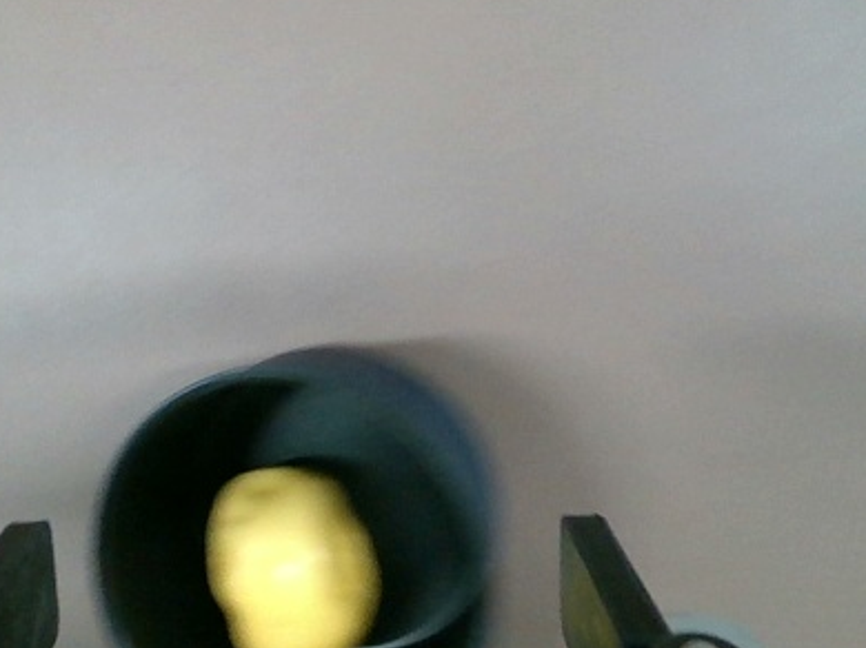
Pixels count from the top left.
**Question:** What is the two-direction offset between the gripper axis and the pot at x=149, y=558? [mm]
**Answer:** It's 85 mm to the left and 121 mm down in the gripper's frame.

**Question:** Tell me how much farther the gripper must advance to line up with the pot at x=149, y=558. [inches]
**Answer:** Roughly 8.5 in ahead of the tips.

